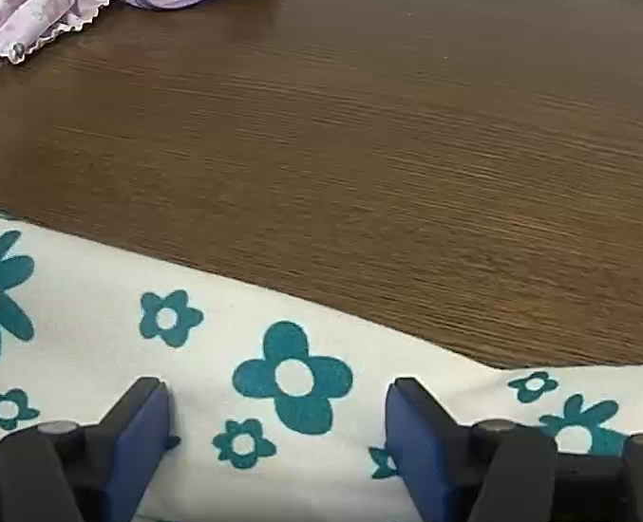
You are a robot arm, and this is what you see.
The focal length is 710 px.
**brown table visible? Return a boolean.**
true

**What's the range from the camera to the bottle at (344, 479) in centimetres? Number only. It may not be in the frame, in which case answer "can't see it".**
can't see it

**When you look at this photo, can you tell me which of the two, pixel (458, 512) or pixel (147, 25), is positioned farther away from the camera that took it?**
pixel (147, 25)

